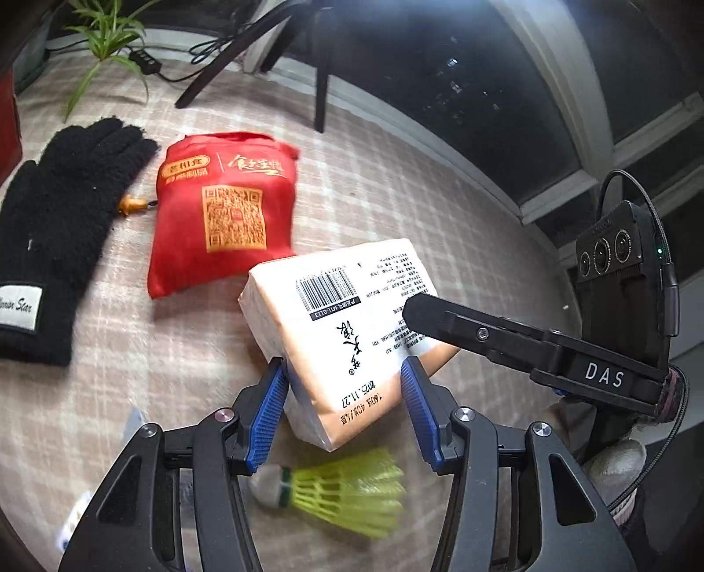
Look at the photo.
**Question:** Could you estimate how far the tissue pack seen at <352, 325> is from the camera?
**Answer:** 12.0cm.

**Question:** Report the depth value at the point at <215, 345>.
**Answer:** 14.9cm.

**Question:** How much deeper does the point at <407, 84> sit in the image than the point at <195, 143>?
**Answer:** 20.7cm.

**Question:** How far from the bag seen at <221, 224> is the shuttlecock seen at <339, 489>?
**Answer:** 15.6cm.

**Question:** How far from the camera would you say the bag seen at <221, 224> is?
**Answer:** 13.2cm.

**Question:** Which is nearer in depth, the point at <381, 382> or the point at <443, 457>?
**Answer:** The point at <443, 457>.

**Question:** Check if the point at <243, 338> is closer to camera than the shuttlecock seen at <339, 489>.
**Answer:** No.

**Question:** What depth does the camera see the point at <121, 226> at?
**Answer:** 13.1cm.

